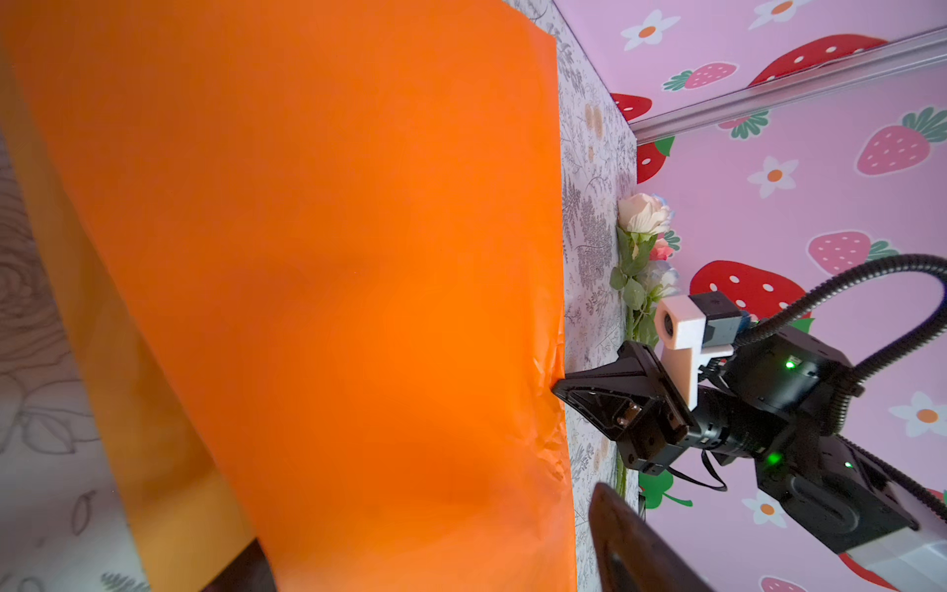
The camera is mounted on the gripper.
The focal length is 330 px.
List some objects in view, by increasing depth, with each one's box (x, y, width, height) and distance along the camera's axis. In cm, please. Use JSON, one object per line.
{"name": "white rose", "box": [618, 193, 55, 42], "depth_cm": 48.3}
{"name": "pink flower", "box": [650, 238, 24, 22], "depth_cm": 57.5}

